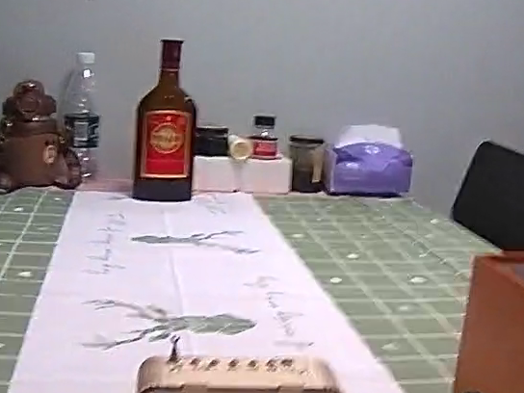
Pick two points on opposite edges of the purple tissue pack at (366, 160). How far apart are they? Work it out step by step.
Real size ≈ 15.3 cm
Endpoints: (327, 160), (412, 160)
Size in pixels = 412 - 327 = 85 px
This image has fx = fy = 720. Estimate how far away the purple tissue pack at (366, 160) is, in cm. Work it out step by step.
Depth = focal length * real size / size in pixels = 720 * 15.3 / 85 = 129.6 cm
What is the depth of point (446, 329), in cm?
68.6
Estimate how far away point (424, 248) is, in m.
0.976
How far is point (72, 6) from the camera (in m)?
1.154
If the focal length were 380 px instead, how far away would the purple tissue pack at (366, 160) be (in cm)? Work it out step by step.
Depth = focal length * real size / size in pixels = 380 * 15.3 / 85 = 68.4 cm
